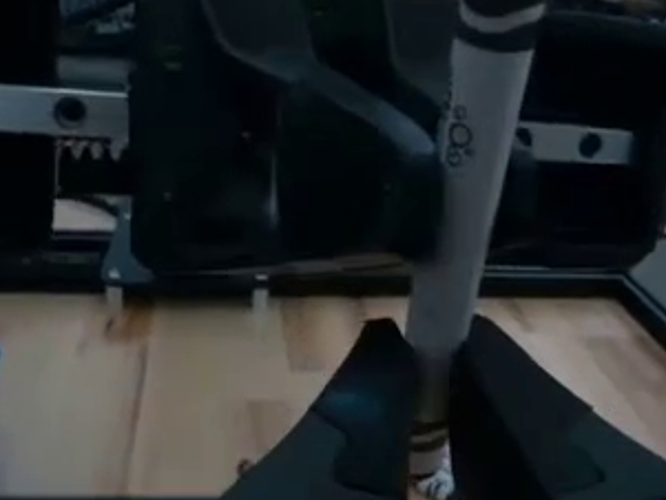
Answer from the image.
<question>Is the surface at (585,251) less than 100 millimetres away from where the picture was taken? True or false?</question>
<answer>False.</answer>
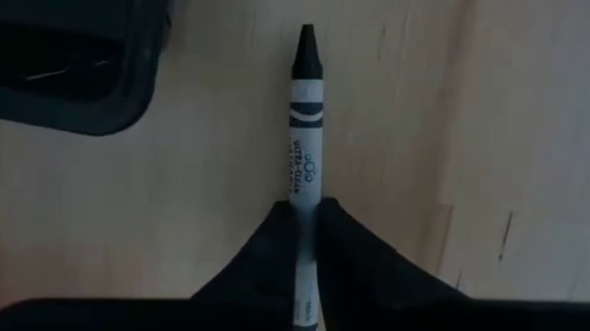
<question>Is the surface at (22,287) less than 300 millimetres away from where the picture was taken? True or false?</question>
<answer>True.</answer>
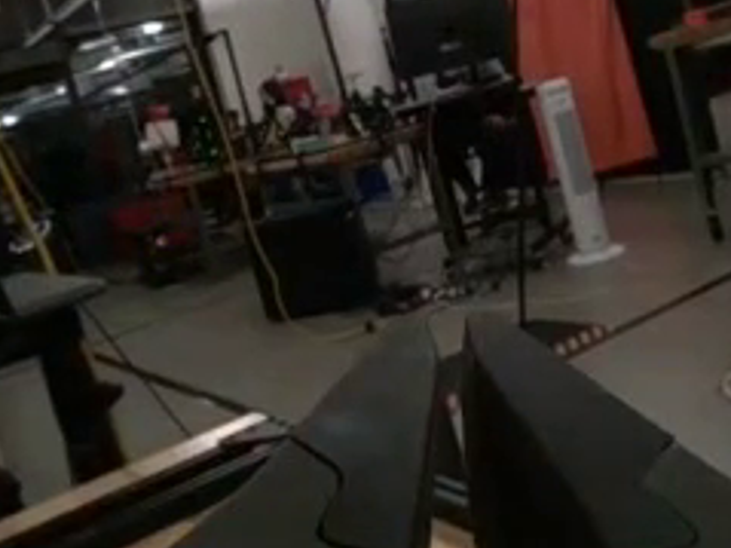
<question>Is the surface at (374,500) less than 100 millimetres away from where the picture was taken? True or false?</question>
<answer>True.</answer>
